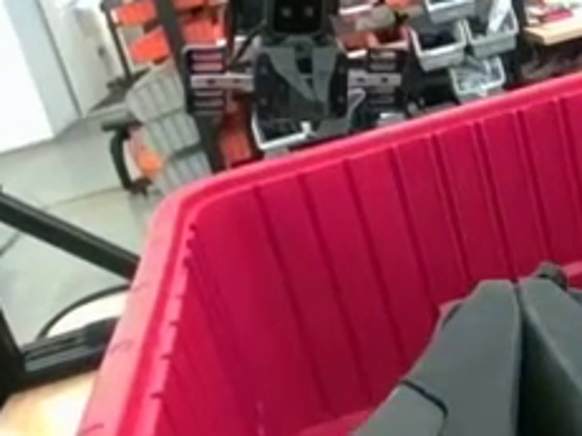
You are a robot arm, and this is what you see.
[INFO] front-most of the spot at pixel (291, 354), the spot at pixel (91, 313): spot at pixel (291, 354)
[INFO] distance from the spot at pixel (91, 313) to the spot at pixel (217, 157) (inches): 76.6
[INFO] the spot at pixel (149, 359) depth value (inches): 13.6
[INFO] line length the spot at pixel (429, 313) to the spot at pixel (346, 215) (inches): 3.9
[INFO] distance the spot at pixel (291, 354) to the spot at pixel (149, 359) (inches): 10.3
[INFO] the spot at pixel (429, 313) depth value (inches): 23.5
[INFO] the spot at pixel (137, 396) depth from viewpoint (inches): 12.4
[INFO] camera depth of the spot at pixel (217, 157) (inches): 113.7
